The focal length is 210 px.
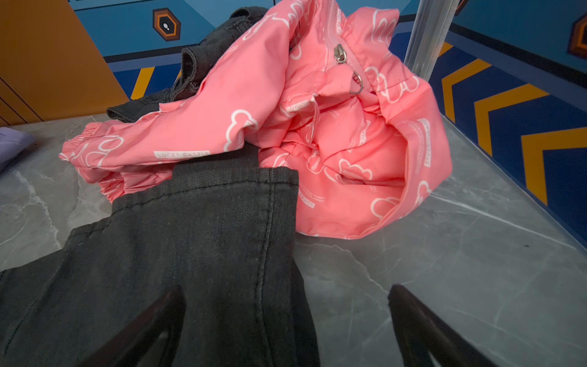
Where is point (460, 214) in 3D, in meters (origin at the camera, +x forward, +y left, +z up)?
(0.193, -0.163, -0.033)

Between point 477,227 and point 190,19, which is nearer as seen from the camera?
point 477,227

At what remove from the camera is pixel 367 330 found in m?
0.14

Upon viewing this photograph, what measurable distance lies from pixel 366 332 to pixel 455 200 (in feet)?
0.49

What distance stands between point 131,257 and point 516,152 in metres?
0.43

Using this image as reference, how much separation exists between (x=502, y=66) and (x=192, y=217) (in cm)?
41.0

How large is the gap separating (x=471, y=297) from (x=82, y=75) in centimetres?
63.7

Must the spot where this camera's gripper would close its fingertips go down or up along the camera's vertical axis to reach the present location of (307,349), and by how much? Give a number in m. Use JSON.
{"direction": "down", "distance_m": 0.053}

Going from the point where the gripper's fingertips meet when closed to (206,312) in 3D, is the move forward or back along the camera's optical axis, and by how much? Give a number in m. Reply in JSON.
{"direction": "forward", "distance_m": 0.019}

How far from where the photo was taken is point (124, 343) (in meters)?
0.06

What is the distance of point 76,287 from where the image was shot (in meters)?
0.15

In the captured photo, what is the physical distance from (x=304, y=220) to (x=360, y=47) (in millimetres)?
143

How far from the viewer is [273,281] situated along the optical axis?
11.1cm

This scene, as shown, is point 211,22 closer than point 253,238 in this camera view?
No

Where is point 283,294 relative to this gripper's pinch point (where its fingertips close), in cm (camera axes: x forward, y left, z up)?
(1.2, 0.1, -0.6)

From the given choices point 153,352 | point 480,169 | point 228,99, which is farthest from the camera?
point 480,169

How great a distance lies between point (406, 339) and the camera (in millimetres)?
82

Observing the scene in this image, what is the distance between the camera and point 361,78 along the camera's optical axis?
18.0 cm

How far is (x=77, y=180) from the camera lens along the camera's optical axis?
0.28m

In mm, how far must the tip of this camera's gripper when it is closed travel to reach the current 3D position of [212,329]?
48

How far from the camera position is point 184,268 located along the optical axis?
13.3 cm

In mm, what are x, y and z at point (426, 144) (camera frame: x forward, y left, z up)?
(149, -101, 23)

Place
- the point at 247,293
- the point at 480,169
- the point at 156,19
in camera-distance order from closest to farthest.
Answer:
1. the point at 247,293
2. the point at 480,169
3. the point at 156,19

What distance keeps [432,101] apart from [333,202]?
0.390 feet

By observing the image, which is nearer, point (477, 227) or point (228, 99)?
point (228, 99)

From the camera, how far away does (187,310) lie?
11.9cm

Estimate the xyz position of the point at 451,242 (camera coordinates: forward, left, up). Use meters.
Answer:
(0.177, -0.142, -0.052)
